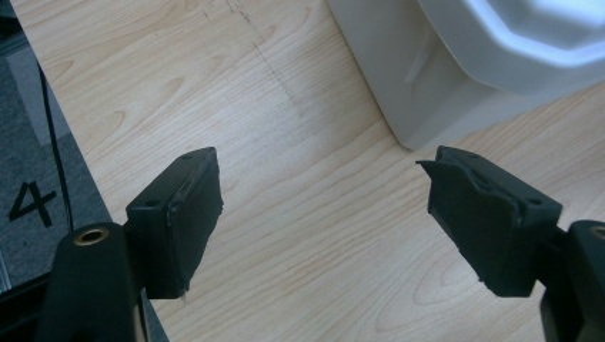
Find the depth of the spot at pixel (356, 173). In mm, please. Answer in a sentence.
From the look of it, the spot at pixel (356, 173) is 222 millimetres from the camera.
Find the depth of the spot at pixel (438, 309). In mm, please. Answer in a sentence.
From the look of it, the spot at pixel (438, 309) is 200 millimetres from the camera.
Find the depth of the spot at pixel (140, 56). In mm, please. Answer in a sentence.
From the look of it, the spot at pixel (140, 56) is 246 millimetres from the camera.
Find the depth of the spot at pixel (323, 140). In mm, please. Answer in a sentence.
From the look of it, the spot at pixel (323, 140) is 228 millimetres from the camera.
